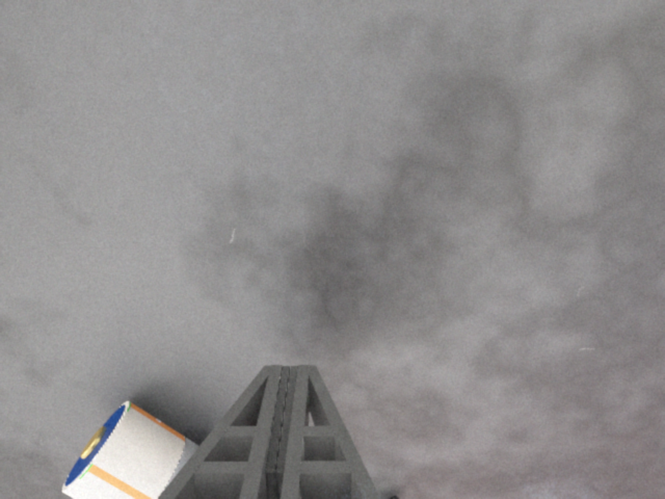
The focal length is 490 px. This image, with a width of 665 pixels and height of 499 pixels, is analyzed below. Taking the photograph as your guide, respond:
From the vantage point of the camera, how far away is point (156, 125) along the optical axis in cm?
9.9

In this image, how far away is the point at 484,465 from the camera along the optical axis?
139 mm

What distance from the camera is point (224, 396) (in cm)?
13.6

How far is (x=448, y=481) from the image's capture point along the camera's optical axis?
14.5cm

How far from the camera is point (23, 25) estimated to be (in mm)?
92

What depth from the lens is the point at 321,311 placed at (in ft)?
0.388

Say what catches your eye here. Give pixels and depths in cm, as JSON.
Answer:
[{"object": "battery", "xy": [129, 457], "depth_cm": 12.4}]

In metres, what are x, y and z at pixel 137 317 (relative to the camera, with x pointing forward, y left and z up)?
(0.125, 0.050, -0.018)

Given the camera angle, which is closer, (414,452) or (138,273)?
(138,273)

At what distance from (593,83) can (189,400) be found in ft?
0.411

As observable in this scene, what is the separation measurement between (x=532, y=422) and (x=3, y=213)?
0.142 meters

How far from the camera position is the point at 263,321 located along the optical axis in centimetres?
12.2

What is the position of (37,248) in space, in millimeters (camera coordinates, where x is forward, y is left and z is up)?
(118, 71, 0)

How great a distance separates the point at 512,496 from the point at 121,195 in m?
0.137

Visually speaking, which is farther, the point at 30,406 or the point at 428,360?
the point at 30,406

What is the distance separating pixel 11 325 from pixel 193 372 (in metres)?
0.050

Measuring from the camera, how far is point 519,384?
123 millimetres
